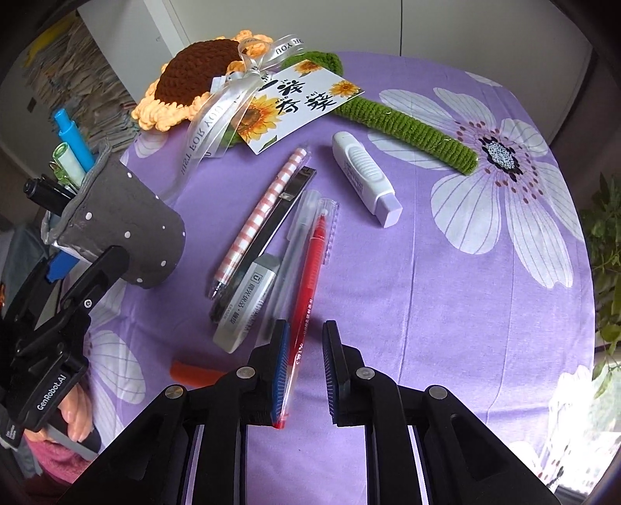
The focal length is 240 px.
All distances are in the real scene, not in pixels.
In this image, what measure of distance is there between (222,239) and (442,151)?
0.586ft

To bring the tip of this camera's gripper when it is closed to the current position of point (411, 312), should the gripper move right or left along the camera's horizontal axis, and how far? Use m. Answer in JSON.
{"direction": "right", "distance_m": 0.058}

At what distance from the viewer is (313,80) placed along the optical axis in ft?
0.564

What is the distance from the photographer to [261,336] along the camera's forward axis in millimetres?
130

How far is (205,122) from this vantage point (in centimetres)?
15.1

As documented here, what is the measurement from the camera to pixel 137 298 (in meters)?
0.156

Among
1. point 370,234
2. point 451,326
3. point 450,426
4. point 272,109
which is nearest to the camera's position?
point 450,426

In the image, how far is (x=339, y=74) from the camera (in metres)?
0.207

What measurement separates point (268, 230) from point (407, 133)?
0.132 meters

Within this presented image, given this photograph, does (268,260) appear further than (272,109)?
No

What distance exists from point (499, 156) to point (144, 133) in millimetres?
446

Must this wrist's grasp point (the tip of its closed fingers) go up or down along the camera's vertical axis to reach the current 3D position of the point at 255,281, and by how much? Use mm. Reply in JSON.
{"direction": "up", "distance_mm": 28}

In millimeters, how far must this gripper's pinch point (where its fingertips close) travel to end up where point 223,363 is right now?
58

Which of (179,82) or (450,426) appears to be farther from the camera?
(179,82)

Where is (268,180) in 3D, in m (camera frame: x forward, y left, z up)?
(0.174, 0.031, 0.065)

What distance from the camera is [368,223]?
5.91 inches

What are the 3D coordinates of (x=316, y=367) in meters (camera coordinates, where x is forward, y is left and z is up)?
(0.124, -0.004, -0.056)

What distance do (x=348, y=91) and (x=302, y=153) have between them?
72 mm

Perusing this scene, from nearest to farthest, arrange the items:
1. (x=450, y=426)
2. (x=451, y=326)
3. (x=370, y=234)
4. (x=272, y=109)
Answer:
(x=450, y=426) < (x=451, y=326) < (x=370, y=234) < (x=272, y=109)

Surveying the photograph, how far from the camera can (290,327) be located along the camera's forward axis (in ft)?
0.423

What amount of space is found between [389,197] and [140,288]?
0.194 meters

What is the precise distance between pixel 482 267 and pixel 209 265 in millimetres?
186

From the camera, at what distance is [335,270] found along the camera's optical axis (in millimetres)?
142

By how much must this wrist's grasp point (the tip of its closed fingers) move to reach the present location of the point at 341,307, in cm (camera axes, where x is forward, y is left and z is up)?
(0.5, -1.8, 1.3)

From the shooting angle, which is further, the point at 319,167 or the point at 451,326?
the point at 319,167

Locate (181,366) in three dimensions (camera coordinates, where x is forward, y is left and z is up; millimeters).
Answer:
(128, 81, -64)

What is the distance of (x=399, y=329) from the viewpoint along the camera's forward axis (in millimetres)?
124
